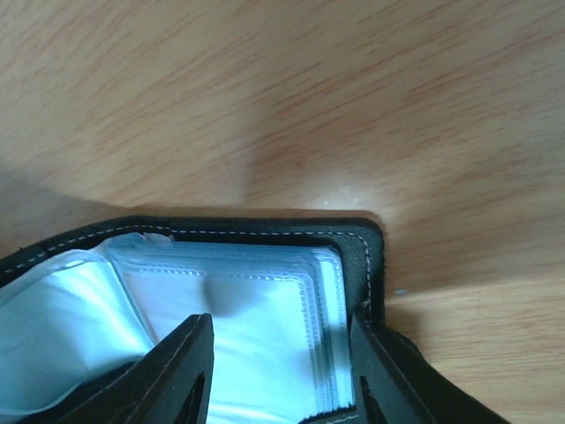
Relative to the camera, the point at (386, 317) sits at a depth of 0.102 meters.
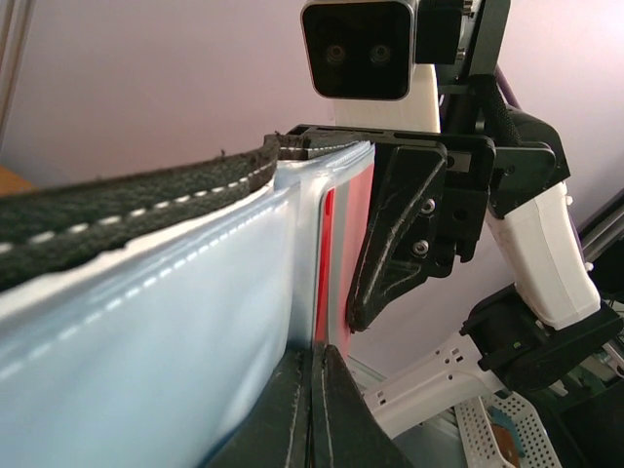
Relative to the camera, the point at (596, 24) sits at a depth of 0.525 meters.
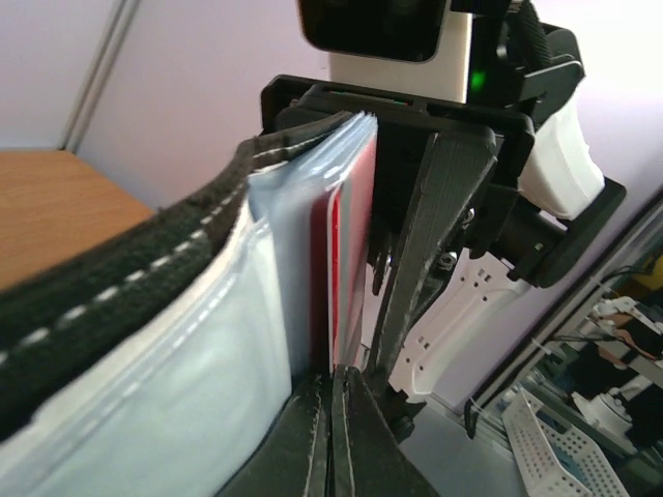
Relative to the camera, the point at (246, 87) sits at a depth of 0.769 meters.
